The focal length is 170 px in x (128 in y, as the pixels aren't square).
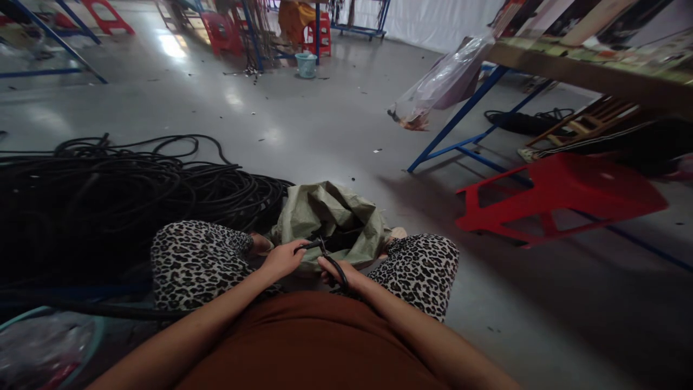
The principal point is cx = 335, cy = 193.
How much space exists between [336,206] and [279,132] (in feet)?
3.695

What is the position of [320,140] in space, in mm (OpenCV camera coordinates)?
(-119, -572, 1396)

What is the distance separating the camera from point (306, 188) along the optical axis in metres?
0.744

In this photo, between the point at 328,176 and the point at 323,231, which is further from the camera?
the point at 328,176

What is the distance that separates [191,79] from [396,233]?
282.2cm

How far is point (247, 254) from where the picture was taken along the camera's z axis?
53.8 centimetres

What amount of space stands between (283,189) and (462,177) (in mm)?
1268

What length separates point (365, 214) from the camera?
2.326 ft

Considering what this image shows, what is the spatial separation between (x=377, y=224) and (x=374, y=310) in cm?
34.9

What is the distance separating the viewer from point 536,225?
902 mm

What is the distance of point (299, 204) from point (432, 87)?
0.775 meters

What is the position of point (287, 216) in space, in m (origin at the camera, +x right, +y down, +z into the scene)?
(-0.166, 0.107, 0.605)

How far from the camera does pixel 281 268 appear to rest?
33.3 cm

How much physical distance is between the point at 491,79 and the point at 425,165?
666 mm

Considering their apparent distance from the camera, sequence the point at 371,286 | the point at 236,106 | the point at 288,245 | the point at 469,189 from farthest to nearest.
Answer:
the point at 236,106
the point at 469,189
the point at 288,245
the point at 371,286

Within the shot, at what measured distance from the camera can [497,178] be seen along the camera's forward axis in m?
0.990

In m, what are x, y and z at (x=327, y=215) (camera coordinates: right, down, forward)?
(-0.030, 0.131, 0.761)

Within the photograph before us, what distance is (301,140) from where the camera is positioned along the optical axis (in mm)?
1385

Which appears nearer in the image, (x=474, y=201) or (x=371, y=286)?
(x=371, y=286)

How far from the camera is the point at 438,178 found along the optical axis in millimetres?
1225

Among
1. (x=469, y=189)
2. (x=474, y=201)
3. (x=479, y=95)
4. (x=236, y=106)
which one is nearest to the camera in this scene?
(x=479, y=95)

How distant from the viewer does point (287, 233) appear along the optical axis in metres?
0.569

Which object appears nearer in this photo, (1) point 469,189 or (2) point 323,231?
(2) point 323,231
